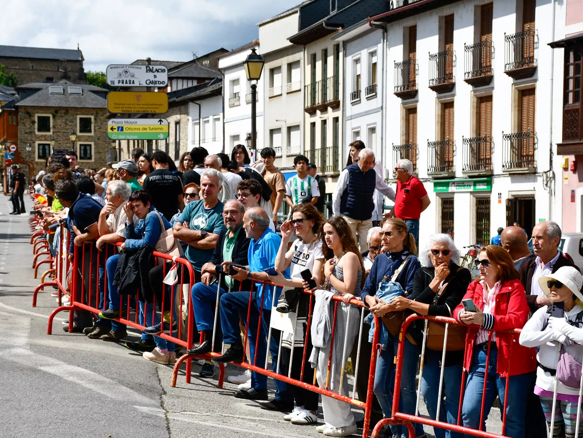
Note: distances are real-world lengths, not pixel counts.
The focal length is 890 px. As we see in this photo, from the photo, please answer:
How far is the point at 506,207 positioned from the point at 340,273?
935 inches

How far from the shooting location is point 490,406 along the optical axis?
585 centimetres

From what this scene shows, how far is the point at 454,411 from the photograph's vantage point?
238 inches

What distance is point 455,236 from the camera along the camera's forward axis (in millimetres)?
32353

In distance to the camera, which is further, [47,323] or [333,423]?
[47,323]

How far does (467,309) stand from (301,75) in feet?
134

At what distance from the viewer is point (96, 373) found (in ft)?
26.5

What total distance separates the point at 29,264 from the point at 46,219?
6671 mm

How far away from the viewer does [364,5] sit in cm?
4281

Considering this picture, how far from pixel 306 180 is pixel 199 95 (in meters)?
45.6

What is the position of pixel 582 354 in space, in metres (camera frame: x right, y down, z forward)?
(1.81, 0.84, 5.52)

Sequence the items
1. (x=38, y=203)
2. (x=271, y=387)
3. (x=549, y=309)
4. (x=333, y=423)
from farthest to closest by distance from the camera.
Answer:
1. (x=38, y=203)
2. (x=271, y=387)
3. (x=333, y=423)
4. (x=549, y=309)

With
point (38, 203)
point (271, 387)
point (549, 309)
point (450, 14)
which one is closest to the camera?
point (549, 309)

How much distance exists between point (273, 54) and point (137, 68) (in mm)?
30430

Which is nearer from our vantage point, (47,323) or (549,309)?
(549,309)

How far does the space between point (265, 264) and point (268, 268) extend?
16 cm

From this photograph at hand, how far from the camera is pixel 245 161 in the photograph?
43.8 feet

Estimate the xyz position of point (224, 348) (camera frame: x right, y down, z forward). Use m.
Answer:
(-0.71, 1.38, 9.51)

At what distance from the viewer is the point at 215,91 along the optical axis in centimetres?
5595

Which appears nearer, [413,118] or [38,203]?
[38,203]

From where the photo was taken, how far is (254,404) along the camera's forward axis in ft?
25.4

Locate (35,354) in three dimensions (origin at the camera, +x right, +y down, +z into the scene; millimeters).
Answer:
(-2527, 1333, 8820)

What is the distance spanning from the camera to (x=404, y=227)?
6.63m
